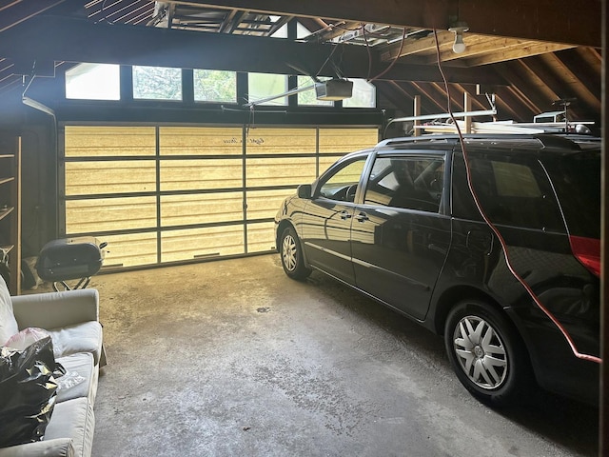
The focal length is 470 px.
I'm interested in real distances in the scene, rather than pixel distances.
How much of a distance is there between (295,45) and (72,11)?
1899 mm

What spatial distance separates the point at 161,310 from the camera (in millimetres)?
4754

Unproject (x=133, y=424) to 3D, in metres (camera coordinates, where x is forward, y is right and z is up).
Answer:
(2.74, -1.00, -1.15)

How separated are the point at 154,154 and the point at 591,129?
534cm

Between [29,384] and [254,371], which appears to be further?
[254,371]

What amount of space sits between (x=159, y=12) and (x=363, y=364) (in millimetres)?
3559

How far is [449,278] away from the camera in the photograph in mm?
3059

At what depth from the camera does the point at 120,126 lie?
619 cm

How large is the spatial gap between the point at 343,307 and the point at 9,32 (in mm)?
3634

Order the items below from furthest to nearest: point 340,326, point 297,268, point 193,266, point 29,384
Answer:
point 193,266
point 297,268
point 340,326
point 29,384

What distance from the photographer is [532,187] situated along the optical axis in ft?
8.68

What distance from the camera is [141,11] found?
16.8ft

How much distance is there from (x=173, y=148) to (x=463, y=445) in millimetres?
5343

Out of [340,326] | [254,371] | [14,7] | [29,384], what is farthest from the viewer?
[340,326]

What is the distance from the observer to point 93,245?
4.50 metres

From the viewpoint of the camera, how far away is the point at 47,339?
2297 mm

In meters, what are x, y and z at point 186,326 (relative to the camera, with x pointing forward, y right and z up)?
(4.31, -1.09, -0.90)

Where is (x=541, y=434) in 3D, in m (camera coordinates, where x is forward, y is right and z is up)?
(2.61, 1.33, -1.15)

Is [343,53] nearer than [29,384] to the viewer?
No

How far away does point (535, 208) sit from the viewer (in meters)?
2.61

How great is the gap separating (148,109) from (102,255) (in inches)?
98.7

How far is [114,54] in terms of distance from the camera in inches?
149
